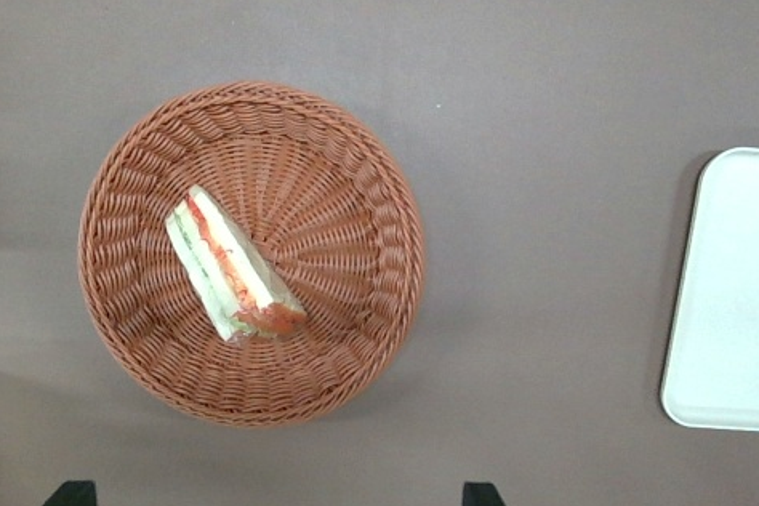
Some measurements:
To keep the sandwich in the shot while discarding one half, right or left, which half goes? Right.
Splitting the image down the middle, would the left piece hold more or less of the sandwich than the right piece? More.
